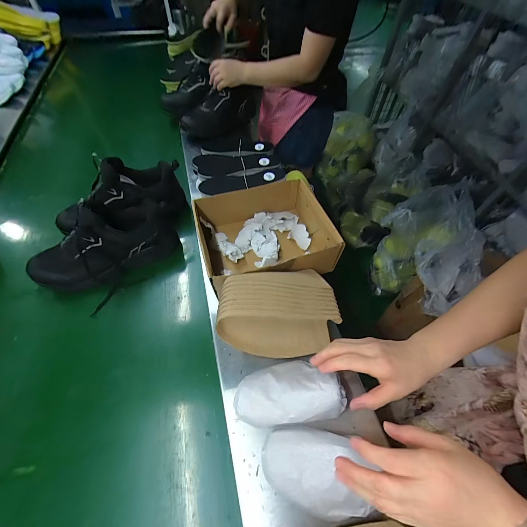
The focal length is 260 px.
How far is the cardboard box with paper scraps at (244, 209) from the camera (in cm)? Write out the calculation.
Edges: (200, 248), (331, 221)
True span ≈ 29.5 cm
Span in the image = √((331 - 200)² + (248 - 221)²) = 134 px
Distance = focal length · true span / span in the image = 260 · 29.5 / 134 = 57.2 cm
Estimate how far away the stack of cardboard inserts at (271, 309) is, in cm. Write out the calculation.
Edges: (216, 314), (340, 314)
True span ≈ 21.7 cm
Span in the image = 340 - 216 = 124 px
Distance = focal length · true span / span in the image = 260 · 21.7 / 124 = 45.5 cm
